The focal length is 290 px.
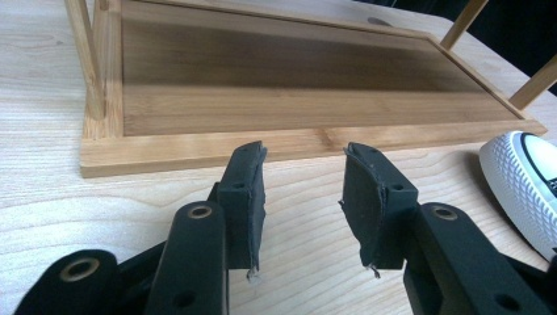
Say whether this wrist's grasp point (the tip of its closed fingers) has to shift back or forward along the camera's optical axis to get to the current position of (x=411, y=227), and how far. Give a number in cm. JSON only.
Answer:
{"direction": "back", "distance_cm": 3.7}

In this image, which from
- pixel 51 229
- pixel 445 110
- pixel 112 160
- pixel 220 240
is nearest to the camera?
pixel 220 240

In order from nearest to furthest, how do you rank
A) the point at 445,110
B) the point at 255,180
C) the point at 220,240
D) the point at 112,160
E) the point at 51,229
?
the point at 220,240
the point at 255,180
the point at 51,229
the point at 112,160
the point at 445,110

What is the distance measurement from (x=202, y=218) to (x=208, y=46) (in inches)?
8.98

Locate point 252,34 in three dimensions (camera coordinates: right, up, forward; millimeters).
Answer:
(-27, 130, 300)

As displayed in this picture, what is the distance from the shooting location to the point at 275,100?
235mm

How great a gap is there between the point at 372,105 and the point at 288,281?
0.190m

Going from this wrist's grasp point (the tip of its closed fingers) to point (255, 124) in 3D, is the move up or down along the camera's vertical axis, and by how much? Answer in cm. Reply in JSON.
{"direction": "up", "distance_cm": 3.2}

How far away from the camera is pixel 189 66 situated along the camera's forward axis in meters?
0.233

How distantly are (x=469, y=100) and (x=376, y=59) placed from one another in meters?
0.123

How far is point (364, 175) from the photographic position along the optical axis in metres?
0.089

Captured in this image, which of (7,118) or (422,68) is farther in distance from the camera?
(422,68)

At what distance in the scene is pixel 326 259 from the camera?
15.8cm

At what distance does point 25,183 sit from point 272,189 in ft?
0.421

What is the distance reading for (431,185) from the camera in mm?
225

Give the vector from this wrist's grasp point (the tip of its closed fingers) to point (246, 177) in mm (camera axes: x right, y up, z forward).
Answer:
(-19, 2, -32)

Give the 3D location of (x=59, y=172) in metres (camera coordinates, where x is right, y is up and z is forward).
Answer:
(-0.115, -0.008, 0.149)

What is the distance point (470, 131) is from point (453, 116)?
0.031 m

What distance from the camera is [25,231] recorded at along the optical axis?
127mm

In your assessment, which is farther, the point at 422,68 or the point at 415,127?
the point at 422,68

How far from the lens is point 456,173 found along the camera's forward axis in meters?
0.244

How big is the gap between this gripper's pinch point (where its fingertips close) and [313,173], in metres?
0.086

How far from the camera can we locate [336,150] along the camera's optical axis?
0.210 meters

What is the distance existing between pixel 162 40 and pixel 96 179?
0.148 m

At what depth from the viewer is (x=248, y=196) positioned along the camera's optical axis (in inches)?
3.00

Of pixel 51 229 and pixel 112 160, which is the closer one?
pixel 51 229

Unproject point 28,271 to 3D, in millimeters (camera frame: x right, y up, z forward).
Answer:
(-104, -47, 118)
